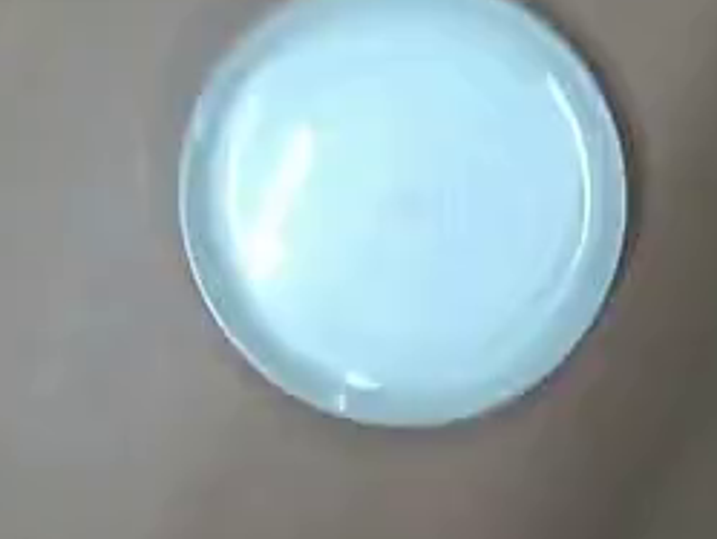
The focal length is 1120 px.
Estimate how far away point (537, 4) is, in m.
0.450
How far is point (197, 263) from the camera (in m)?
0.475
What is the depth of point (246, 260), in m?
0.484
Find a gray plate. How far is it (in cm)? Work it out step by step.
Location: (398, 191)
Endpoints: (179, 198), (629, 198)
Size in pixels = 629 - 179 = 450 px
Real size ≈ 18.6 cm
Distance from the camera = focal length × real size / size in pixels = 1120 × 18.6 / 450 = 46.3 cm
